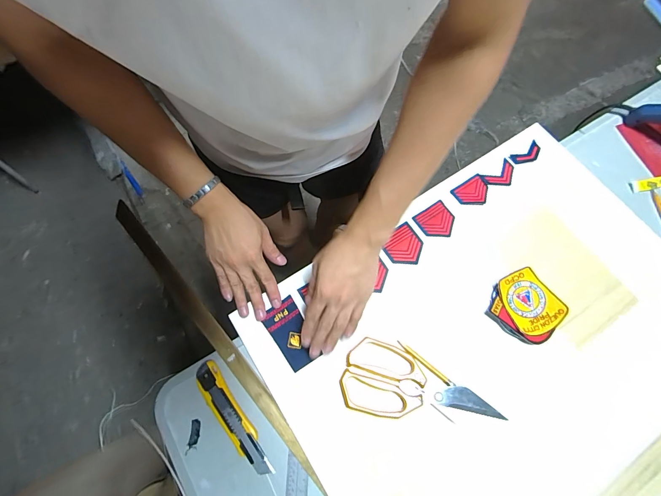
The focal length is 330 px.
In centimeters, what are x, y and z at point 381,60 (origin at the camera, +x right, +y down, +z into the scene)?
(4.3, -15.6, 27.4)

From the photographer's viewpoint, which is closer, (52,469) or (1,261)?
(52,469)

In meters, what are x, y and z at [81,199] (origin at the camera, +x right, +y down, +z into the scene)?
(-1.041, -0.204, 1.370)

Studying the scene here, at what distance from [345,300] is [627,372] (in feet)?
1.503

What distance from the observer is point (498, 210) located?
1.925 feet

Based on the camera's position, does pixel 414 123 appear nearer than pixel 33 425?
Yes

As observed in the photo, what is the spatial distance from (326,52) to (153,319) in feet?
4.080

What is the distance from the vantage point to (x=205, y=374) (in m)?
0.469

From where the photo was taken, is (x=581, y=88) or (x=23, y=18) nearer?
(x=23, y=18)

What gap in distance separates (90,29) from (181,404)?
0.444 metres

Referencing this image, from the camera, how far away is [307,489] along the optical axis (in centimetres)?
43.4

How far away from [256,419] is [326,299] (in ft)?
0.656

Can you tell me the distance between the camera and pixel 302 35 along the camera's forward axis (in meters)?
0.236

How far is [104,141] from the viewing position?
4.748 ft

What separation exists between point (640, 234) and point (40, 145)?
190.3 cm

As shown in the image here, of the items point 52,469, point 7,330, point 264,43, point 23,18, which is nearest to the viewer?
point 264,43

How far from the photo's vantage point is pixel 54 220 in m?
1.343

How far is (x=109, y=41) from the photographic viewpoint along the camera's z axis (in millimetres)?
229

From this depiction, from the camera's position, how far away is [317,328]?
17.33 inches

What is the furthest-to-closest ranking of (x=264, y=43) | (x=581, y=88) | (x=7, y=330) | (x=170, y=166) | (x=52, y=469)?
(x=581, y=88) → (x=7, y=330) → (x=52, y=469) → (x=170, y=166) → (x=264, y=43)

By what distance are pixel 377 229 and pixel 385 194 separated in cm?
4.4

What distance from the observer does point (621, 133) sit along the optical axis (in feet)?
2.072

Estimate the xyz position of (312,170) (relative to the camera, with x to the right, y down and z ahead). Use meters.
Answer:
(-0.029, -0.123, 0.518)
